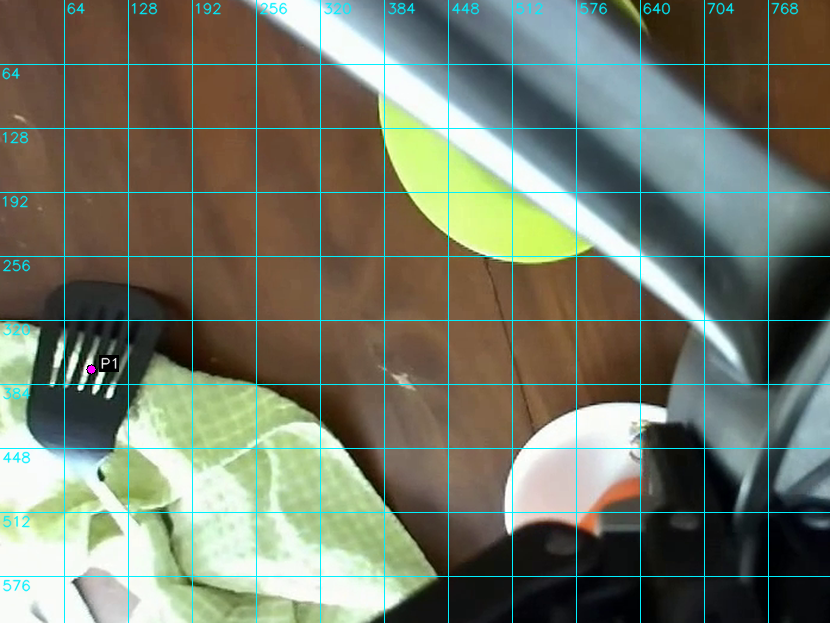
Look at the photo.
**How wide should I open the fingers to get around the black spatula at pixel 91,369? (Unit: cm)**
about 6.5 cm

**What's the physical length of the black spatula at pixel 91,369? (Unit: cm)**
about 10.7 cm

